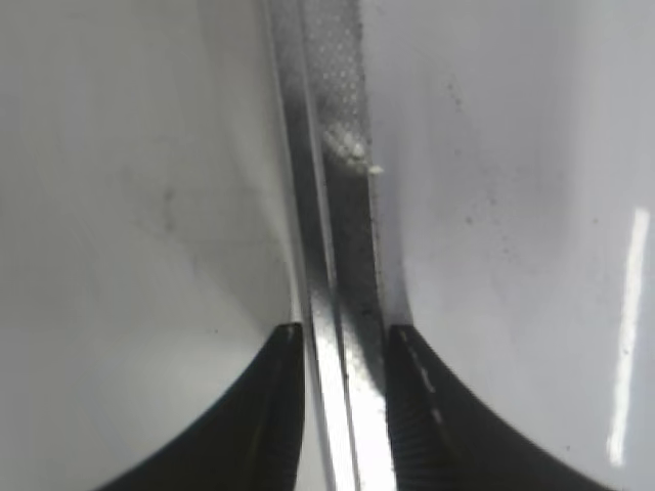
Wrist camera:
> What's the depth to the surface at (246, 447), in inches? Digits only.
2.8
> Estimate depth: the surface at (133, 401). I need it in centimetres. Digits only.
12.3
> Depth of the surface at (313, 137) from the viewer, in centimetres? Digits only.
9.5
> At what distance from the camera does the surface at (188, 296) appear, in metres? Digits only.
0.114
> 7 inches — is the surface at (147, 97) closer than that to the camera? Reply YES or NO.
YES
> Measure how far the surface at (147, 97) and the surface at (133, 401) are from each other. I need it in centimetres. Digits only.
7.3
